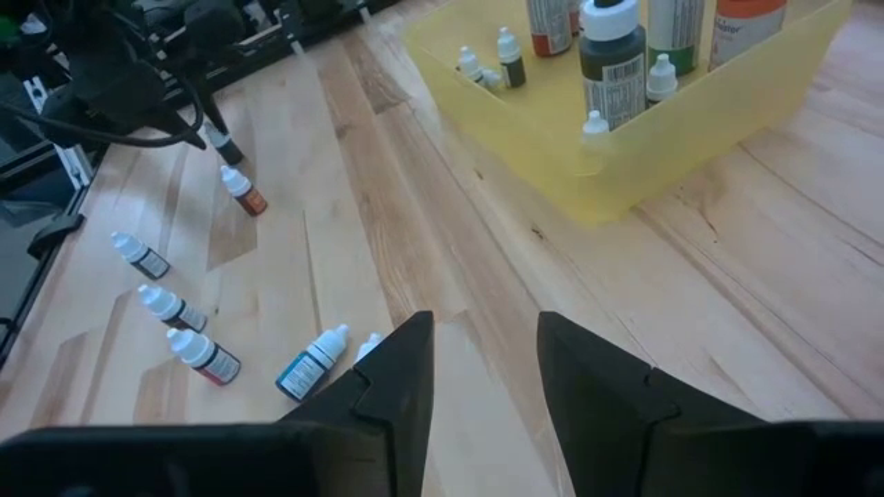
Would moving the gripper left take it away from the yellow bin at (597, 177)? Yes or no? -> yes
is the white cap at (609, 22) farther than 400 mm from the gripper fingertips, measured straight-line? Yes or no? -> no
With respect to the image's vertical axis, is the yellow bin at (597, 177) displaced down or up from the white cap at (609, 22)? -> down
